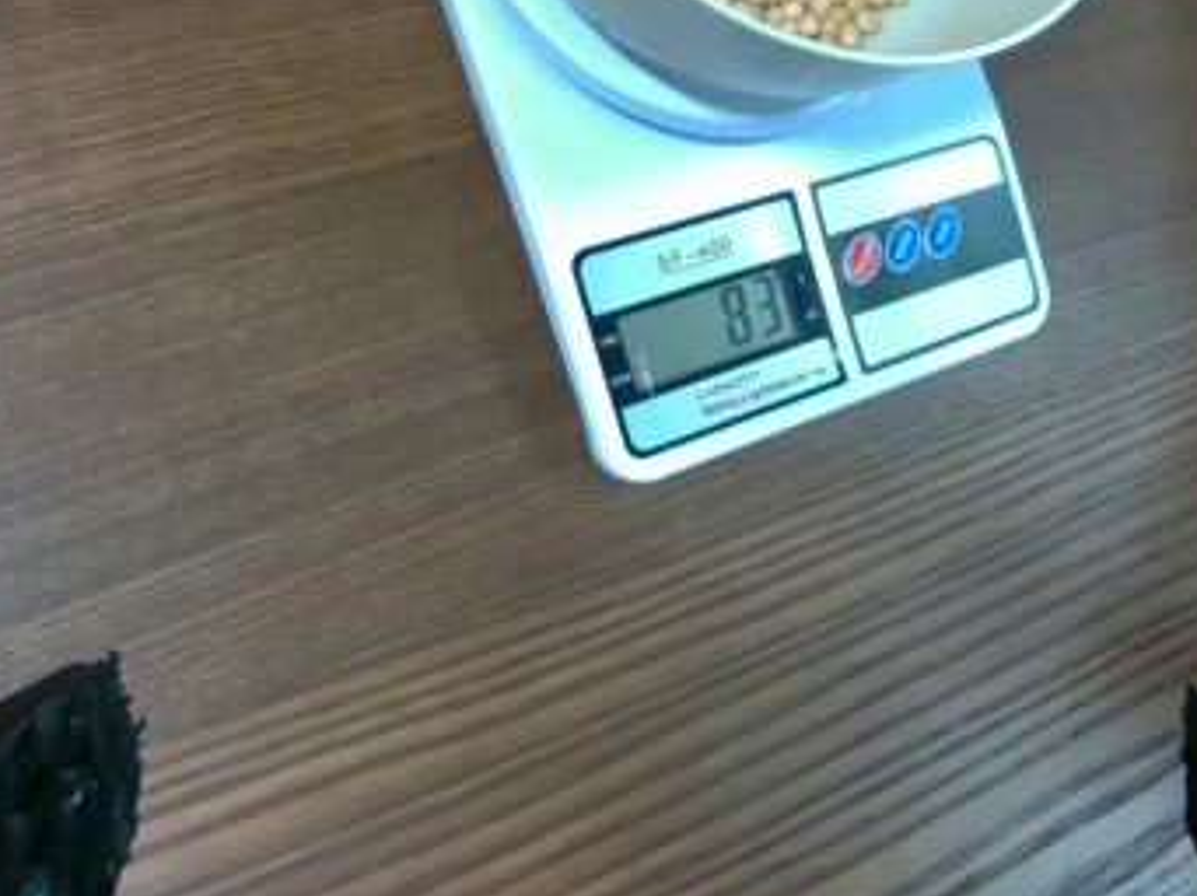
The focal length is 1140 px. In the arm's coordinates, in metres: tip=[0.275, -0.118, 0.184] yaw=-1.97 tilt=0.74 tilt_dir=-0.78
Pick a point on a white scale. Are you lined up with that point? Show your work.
White scale: at (792, 271)
Spot straight below the gripper: (421, 631)
Gap right in the picture ≈ 0.092 m
Gap up in the picture ≈ 0.096 m
Picture right, in the arm's axes = (cos(yaw), sin(yaw)) = (cos(-1.97), sin(-1.97)) = (-0.389, -0.921)
Picture up, in the arm's axes = (-sin(yaw), cos(yaw)) = (0.921, -0.389)
Move = gap right * picture right + gap up * picture up = 0.092 * (-0.389, -0.921) + 0.096 * (0.921, -0.389) = (0.053, -0.122) m
Goal = tip + move = (0.275, -0.118) + (0.053, -0.122) = (0.328, -0.240) m
Distance to move = sqrt(0.053^2 + (-0.122)^2) = 0.133 m
Lined up (within 0.02 m)? 0.133 >= 0.02, so no
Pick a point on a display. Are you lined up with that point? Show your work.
Display: at (722, 323)
Spot straight below the gripper: (421, 631)
Gap right in the picture ≈ 0.071 m
Gap up in the picture ≈ 0.080 m
Picture right, in the arm's axes = (cos(yaw), sin(yaw)) = (cos(-1.97), sin(-1.97)) = (-0.389, -0.921)
Picture up, in the arm's axes = (-sin(yaw), cos(yaw)) = (0.921, -0.389)
Move = gap right * picture right + gap up * picture up = 0.071 * (-0.389, -0.921) + 0.080 * (0.921, -0.389) = (0.046, -0.097) m
Goal = tip + move = (0.275, -0.118) + (0.046, -0.097) = (0.321, -0.215) m
Distance to move = sqrt(0.046^2 + (-0.097)^2) = 0.107 m
Lined up (within 0.02 m)? 0.107 >= 0.02, so no
